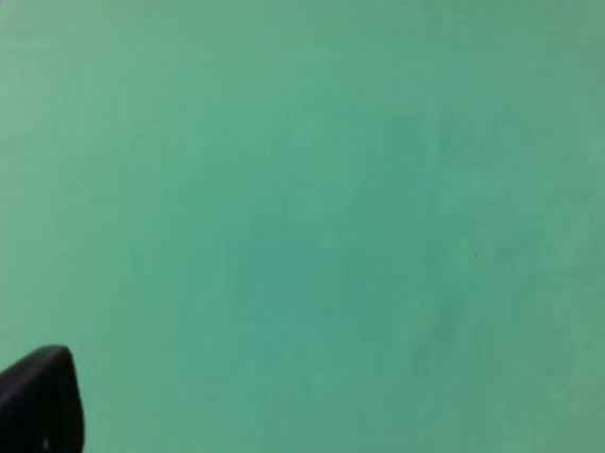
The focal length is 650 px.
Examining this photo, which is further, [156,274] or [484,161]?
[484,161]

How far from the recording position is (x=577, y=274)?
39.1 cm

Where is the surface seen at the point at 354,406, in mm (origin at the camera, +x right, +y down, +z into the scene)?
(28, 96, 346)

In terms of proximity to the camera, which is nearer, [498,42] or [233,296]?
[233,296]

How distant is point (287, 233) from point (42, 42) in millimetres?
225

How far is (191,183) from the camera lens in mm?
407

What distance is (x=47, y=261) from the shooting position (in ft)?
1.234

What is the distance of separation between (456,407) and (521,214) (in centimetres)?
13.3

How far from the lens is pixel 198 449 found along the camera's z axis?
331 millimetres

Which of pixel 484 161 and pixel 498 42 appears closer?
pixel 484 161

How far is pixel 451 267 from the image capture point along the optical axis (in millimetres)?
389

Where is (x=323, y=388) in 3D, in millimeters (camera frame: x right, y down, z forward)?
(11, 87, 350)

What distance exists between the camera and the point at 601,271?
0.393 m

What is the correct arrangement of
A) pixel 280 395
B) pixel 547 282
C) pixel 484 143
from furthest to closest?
pixel 484 143 → pixel 547 282 → pixel 280 395

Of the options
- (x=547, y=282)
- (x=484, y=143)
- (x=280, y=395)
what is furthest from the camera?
(x=484, y=143)

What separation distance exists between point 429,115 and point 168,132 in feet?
0.579

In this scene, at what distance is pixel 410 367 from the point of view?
1.175ft

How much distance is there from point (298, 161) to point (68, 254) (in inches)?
5.90

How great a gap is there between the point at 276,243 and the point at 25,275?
0.468 ft

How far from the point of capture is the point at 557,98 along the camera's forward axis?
458mm

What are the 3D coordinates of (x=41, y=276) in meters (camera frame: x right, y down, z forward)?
(-0.147, 0.028, 0.372)

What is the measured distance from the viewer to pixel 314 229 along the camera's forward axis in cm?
39.6

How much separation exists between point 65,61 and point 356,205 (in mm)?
224
